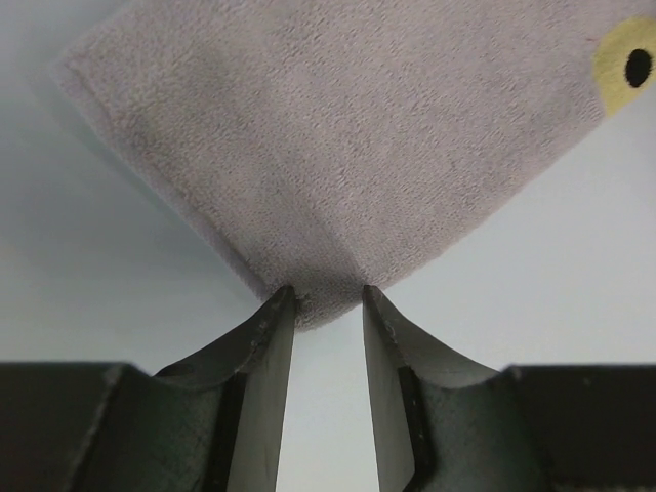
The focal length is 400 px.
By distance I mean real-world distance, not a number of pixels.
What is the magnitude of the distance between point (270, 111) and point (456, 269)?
110 millimetres

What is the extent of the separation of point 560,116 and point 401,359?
0.422ft

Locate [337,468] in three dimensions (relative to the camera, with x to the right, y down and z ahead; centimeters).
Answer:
(0.5, 11.8, 20.1)

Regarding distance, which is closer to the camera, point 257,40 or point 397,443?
point 397,443

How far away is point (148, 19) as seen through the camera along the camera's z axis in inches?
4.71

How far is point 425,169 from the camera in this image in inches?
5.92

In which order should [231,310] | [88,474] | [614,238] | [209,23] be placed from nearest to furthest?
[88,474] → [209,23] → [231,310] → [614,238]

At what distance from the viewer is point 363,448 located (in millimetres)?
200

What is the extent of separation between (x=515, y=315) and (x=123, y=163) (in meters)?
0.191

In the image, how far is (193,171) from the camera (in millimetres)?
135

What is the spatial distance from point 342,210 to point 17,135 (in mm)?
107

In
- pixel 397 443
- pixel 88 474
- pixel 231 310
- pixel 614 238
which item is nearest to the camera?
pixel 88 474

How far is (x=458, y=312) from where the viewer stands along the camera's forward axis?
0.193 metres

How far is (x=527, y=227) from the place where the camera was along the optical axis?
0.623ft

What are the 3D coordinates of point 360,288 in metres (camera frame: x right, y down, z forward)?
(0.013, 0.019, 0.159)

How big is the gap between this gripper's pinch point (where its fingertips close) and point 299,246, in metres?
0.018

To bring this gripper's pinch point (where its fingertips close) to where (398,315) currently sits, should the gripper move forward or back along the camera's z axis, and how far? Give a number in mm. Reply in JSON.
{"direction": "back", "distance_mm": 39}

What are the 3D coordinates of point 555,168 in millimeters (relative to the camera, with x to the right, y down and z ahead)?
(106, -33, 185)

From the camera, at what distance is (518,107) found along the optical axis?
151mm

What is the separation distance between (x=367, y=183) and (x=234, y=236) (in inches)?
2.05

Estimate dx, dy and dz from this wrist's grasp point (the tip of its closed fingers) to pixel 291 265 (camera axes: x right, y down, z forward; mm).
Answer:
(-12, -8, 2)

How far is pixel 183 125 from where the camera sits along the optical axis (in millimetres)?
130

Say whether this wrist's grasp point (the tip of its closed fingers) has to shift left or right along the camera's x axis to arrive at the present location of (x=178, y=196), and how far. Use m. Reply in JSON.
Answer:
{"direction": "left", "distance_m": 0.049}

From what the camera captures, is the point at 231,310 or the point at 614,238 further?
the point at 614,238

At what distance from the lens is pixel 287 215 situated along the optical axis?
0.477ft

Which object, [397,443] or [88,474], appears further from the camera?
[397,443]

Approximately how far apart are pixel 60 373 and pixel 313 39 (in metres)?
0.126
